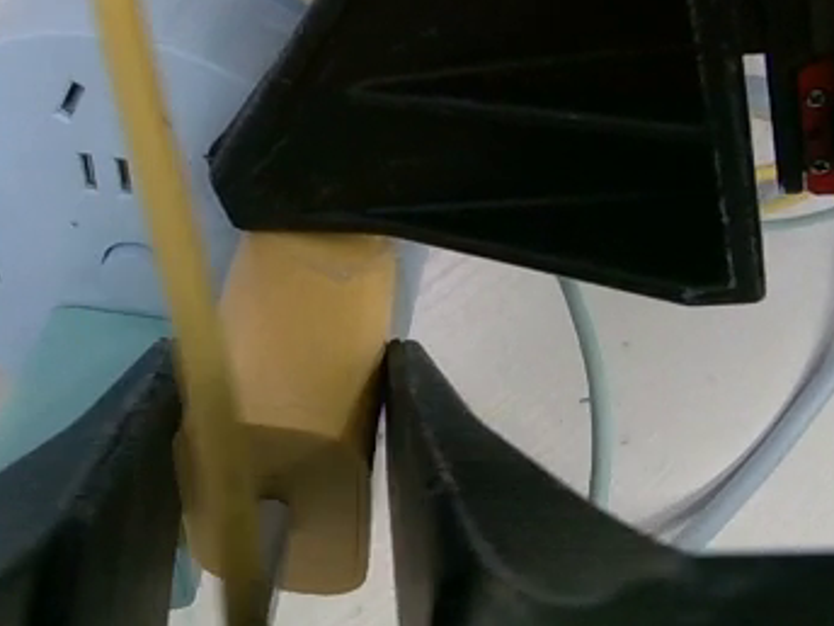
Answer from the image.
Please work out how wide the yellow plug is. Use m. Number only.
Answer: 0.019
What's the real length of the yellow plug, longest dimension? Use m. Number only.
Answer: 0.050
